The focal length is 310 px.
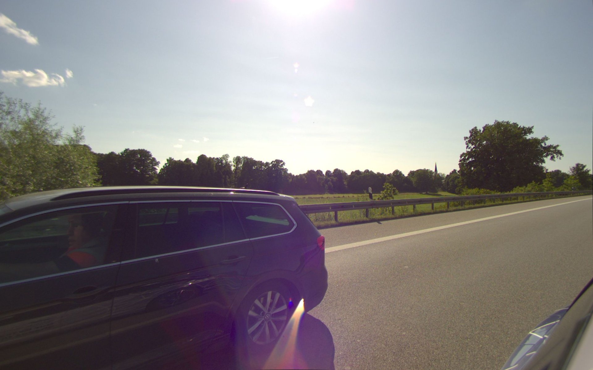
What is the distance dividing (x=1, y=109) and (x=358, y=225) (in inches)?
543

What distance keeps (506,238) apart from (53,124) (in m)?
15.6

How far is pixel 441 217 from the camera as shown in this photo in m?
13.0

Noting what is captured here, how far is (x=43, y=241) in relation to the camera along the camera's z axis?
266 cm

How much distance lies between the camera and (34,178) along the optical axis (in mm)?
9173

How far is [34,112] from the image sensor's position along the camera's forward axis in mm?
11511

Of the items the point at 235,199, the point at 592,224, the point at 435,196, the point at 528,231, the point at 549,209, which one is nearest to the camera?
the point at 235,199

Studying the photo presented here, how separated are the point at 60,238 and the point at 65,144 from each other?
9.69 m

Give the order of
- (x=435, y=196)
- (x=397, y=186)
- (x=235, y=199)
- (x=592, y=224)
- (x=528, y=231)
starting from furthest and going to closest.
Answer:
(x=397, y=186)
(x=435, y=196)
(x=592, y=224)
(x=528, y=231)
(x=235, y=199)

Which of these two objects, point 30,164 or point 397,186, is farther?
point 397,186

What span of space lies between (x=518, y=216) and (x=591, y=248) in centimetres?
736

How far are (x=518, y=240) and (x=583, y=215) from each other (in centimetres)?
1001

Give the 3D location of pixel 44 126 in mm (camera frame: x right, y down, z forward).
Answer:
(-7806, -1658, 9647)

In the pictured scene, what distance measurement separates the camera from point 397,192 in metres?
28.4

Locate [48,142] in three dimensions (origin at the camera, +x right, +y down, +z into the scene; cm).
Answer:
(-909, -139, 1141)

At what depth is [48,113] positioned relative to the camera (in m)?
11.9

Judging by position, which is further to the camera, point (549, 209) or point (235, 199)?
point (549, 209)

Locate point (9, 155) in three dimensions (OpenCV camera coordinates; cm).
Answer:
(-829, -73, 898)

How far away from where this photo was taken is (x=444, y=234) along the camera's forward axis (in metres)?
8.81

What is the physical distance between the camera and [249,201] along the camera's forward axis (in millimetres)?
2802

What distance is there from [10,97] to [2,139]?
115 inches

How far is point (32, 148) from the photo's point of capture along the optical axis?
31.9 ft

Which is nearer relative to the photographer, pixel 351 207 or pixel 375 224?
pixel 375 224
